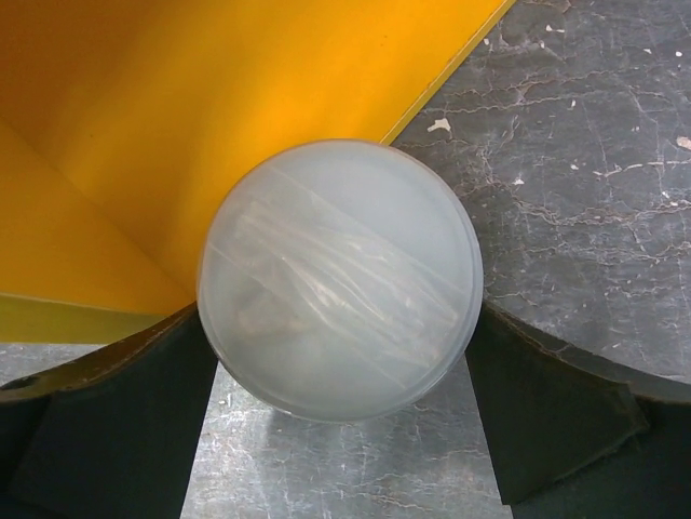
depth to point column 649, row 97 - 19.8 centimeters.
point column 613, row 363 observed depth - 8.8 centimeters.
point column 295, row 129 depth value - 20.1 centimeters.
